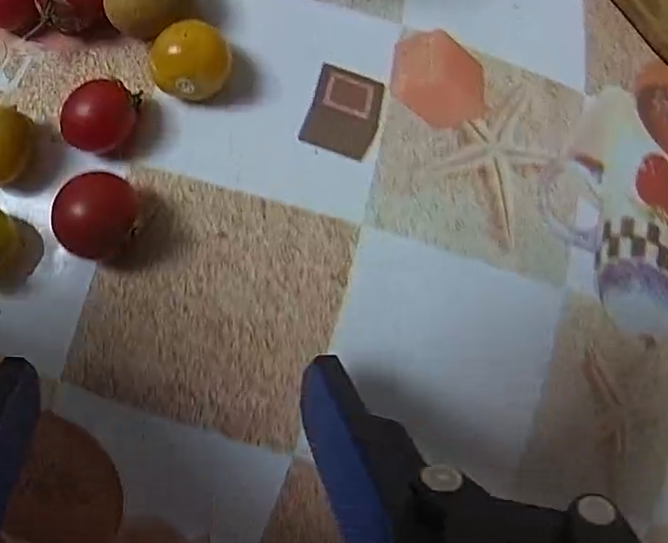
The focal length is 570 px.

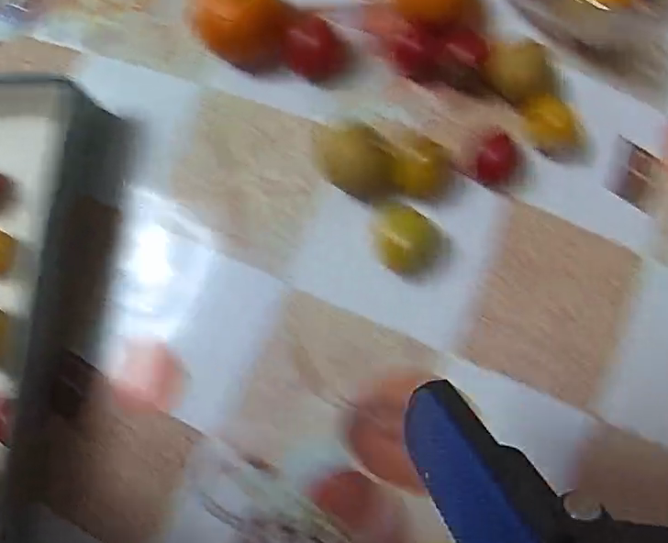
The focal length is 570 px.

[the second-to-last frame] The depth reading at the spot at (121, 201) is 0.126 m.
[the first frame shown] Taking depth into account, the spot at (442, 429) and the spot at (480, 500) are 0.071 m apart.
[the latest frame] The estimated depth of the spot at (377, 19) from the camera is 0.227 m.
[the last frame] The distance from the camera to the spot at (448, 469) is 0.103 m.
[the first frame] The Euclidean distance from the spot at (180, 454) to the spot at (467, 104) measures 0.128 m.
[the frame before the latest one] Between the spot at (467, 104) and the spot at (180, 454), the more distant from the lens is the spot at (467, 104).
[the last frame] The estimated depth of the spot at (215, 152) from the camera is 0.221 m.
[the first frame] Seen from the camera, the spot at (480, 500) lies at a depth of 0.082 m.
